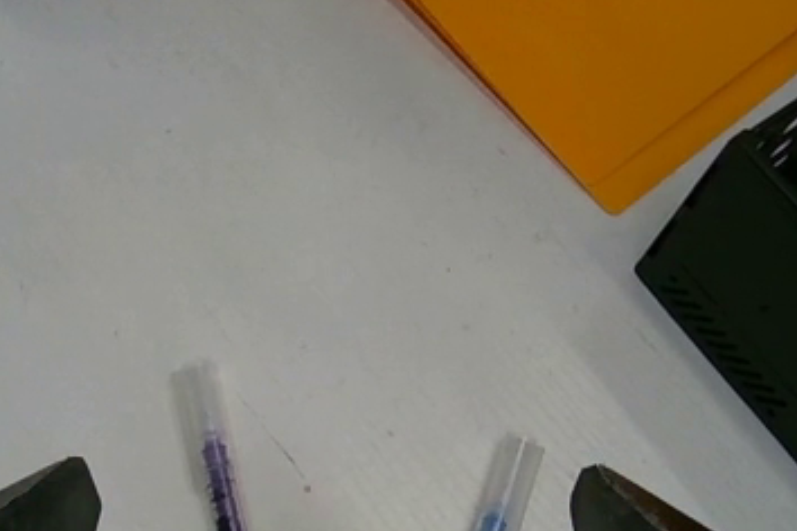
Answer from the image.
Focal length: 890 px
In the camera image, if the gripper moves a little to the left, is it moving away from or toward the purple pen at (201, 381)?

toward

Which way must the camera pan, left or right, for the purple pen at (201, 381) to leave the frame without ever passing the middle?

right

